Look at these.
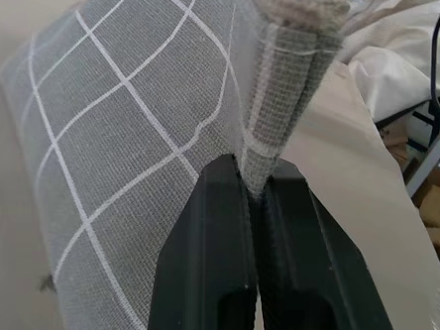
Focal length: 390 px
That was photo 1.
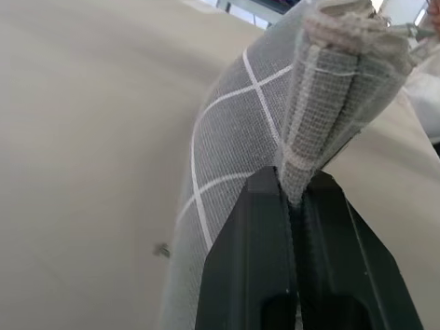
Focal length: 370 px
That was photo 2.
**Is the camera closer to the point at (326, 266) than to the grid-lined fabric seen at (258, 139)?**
yes

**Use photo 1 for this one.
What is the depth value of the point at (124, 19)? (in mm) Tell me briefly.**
Roughly 177 mm from the viewpoint.

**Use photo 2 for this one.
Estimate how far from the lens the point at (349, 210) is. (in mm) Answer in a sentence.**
I'd estimate 68 mm.

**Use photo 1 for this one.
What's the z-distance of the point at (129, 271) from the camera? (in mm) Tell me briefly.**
112 mm from the camera.

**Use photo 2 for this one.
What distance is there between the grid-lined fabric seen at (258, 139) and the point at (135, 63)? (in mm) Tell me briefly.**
Roughly 234 mm.

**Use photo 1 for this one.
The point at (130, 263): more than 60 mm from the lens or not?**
yes

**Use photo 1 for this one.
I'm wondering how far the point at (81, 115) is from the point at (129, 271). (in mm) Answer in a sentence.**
I get 79 mm.

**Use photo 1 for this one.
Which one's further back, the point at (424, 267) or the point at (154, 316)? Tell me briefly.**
The point at (424, 267).

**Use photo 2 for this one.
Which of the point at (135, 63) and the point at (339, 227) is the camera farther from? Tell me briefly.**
The point at (135, 63), I'd say.

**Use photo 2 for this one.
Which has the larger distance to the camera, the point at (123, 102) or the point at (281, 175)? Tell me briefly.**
The point at (123, 102), by depth.

